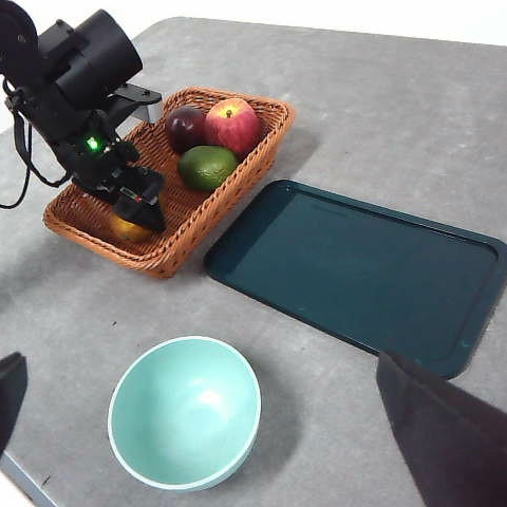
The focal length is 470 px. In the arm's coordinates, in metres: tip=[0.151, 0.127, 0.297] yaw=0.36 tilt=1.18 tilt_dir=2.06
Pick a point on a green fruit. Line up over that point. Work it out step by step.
Green fruit: at (207, 167)
Where the gripper would land: below the picture
Gap right in the picture ≈ -0.053 m
Gap up in the picture ≈ 0.393 m
Picture right, in the arm's axes = (cos(yaw), sin(yaw)) = (cos(0.36), sin(0.36)) = (0.936, 0.352)
Picture up, in the arm's axes = (-sin(yaw), cos(yaw)) = (-0.352, 0.936)
Move = gap right × picture right + gap up × picture up = -0.053 × (0.936, 0.352) + 0.393 × (-0.352, 0.936) = (-0.188, 0.349) m
Target = tip + move = (0.151, 0.127) + (-0.188, 0.349) = (-0.037, 0.476) m
Length of the move = √((-0.188)² + 0.349²) = 0.396 m
Lined up already (within 0.02 m)? 0.396 ≥ 0.02, so no
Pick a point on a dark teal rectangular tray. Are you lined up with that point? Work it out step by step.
Dark teal rectangular tray: at (362, 273)
Where the gripper would land: below the picture
Gap right in the picture ≈ 0.087 m
Gap up in the picture ≈ 0.253 m
Picture right, in the arm's axes = (cos(yaw), sin(yaw)) = (cos(0.36), sin(0.36)) = (0.936, 0.352)
Picture up, in the arm's axes = (-sin(yaw), cos(yaw)) = (-0.352, 0.936)
Move = gap right × picture right + gap up × picture up = 0.087 × (0.936, 0.352) + 0.253 × (-0.352, 0.936) = (-0.008, 0.267) m
Target = tip + move = (0.151, 0.127) + (-0.008, 0.267) = (0.143, 0.394) m
Length of the move = √((-0.008)² + 0.267²) = 0.267 m
Lined up (within 0.02 m)? 0.267 ≥ 0.02, so no
